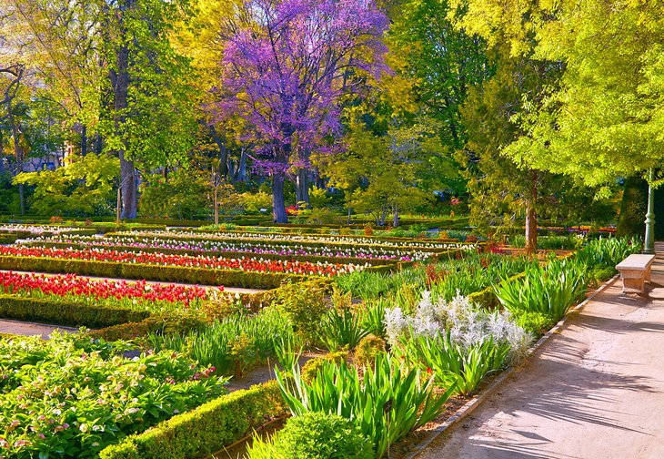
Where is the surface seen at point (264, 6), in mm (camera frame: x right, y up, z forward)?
(-3244, 10645, 29844)

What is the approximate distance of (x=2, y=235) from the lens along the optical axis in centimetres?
2217

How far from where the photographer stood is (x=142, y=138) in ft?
85.4

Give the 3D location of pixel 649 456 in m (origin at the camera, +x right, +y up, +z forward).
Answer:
(2.31, -1.65, 4.54)

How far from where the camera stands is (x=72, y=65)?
2773 centimetres

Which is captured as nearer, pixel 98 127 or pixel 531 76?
pixel 531 76

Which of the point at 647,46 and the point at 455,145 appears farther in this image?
the point at 455,145

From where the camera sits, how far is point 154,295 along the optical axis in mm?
9469

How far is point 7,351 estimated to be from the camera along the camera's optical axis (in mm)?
5793

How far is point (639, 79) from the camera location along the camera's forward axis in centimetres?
1222

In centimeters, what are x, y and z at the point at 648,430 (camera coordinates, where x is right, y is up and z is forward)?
(256, -162, 504)

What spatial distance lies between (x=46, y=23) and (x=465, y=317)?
27096 millimetres

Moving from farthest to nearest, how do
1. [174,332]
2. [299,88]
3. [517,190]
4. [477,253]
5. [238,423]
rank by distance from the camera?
[299,88] > [517,190] > [477,253] > [174,332] > [238,423]

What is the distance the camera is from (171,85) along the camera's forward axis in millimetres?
26516

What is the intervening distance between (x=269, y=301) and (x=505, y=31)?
422 inches

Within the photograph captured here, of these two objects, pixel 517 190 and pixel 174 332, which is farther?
pixel 517 190

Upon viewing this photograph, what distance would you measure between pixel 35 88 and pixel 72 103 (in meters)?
4.73

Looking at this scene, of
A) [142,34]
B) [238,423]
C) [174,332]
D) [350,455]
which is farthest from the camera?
[142,34]

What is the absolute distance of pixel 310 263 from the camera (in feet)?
44.7

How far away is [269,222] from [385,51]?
1002 cm

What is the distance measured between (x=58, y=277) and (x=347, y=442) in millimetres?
8370

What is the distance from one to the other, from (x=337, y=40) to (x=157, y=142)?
1018 cm

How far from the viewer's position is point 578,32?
1307 cm
